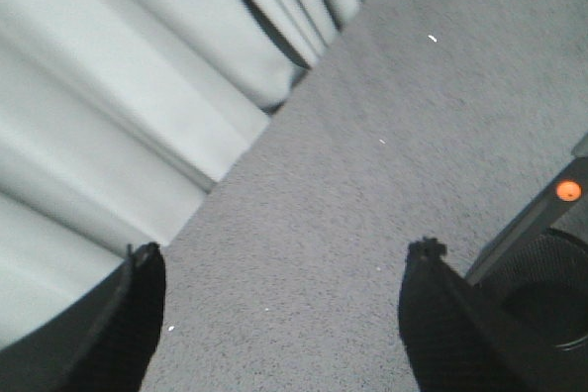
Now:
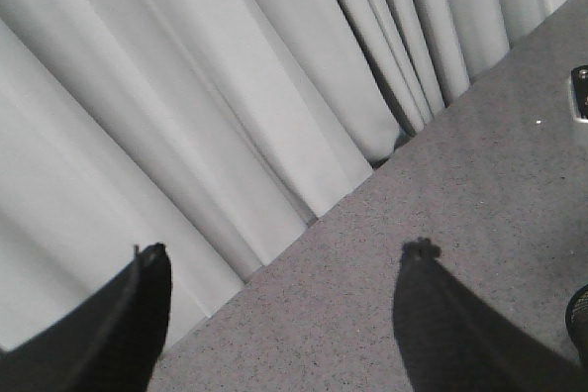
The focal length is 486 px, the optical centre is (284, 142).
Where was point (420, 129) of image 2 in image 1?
[313, 62]
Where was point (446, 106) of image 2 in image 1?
[339, 32]
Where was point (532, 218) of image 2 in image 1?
[433, 152]
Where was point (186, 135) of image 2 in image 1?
[14, 130]
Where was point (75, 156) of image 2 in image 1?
out of view
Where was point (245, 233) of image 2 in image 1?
[129, 221]
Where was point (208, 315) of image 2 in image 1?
hidden
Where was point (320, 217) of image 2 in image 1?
[218, 181]
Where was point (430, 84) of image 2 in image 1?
[317, 10]
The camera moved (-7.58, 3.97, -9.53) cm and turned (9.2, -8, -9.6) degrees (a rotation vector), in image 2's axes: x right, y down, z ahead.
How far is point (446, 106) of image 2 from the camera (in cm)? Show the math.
Match in image 1: (339, 32)
Lens distortion: small
With the camera's turn undone = (339, 32) rotated by (-9.2, 8, 9.6) degrees = (419, 126)
Shift in x = 419 − 446 = -27 px
Pixels from centre = 419 − 284 = 135 px
Depth = (focal length × move right − pixels from centre × move ahead) / shift = (486 × (-7.58) − 135 × (-9.53)) / (-27) = (-3683.88 − (-1286.55)) / (-27) = -2397.33 / (-27) = 88.8 cm
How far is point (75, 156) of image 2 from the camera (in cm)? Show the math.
Match in image 1: out of view, so can't triangulate
Depth ≈ 55.6 cm
